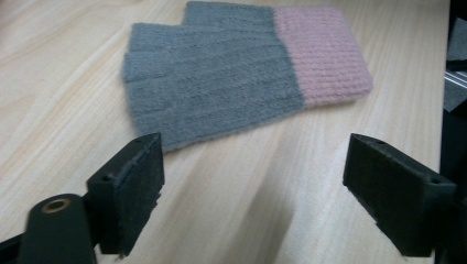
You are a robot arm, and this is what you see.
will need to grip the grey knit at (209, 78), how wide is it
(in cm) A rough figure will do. Around 10 cm.
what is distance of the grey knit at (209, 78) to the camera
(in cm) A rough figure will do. Around 15 cm.
